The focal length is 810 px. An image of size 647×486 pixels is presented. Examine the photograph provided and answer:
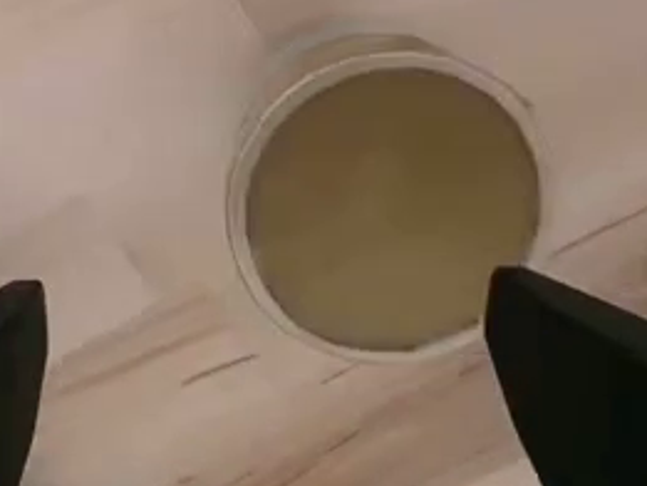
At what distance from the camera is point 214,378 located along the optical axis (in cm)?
28.2

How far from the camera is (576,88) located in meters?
0.257

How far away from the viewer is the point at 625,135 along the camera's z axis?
263 millimetres

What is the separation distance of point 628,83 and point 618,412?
193 mm

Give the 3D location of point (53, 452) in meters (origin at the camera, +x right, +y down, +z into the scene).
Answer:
(-0.099, 0.077, 0.288)

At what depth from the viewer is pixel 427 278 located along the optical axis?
0.579 ft

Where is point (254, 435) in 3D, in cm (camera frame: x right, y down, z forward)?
(-2.6, 6.8, 29.1)

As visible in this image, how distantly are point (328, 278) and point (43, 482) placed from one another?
177mm

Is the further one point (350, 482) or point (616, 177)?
point (350, 482)

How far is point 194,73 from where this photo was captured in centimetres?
24.5

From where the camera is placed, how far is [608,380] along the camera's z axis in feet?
0.288

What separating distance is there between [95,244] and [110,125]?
41 millimetres

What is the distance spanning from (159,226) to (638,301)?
15.8cm

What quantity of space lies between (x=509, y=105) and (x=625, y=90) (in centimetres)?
10.8

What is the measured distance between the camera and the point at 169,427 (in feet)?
0.945

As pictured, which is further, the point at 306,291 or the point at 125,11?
the point at 125,11

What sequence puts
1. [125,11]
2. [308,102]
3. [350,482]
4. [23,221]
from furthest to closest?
[350,482]
[23,221]
[125,11]
[308,102]

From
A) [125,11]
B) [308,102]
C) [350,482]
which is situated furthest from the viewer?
[350,482]

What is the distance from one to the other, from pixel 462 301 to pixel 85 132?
0.443ft

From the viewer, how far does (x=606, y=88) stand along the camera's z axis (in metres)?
0.257

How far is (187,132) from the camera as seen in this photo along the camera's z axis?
9.90 inches

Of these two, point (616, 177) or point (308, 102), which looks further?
point (616, 177)

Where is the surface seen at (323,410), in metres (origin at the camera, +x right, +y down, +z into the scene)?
(-0.002, 0.058, 0.289)
